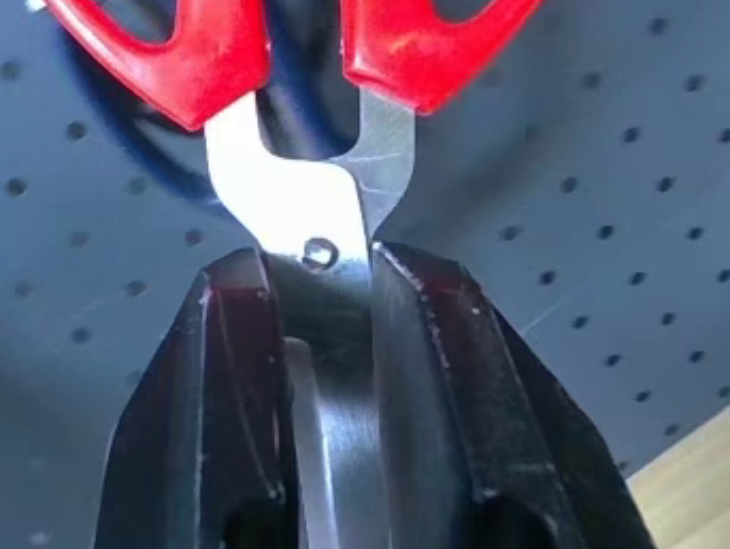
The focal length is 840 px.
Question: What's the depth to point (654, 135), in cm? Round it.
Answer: 27 centimetres

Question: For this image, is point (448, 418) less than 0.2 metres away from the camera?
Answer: yes

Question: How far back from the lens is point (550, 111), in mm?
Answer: 259 millimetres

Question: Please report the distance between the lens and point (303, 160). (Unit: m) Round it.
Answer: 0.10 metres

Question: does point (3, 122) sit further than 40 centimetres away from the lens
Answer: no

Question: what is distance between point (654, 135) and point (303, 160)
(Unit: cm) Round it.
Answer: 20 centimetres

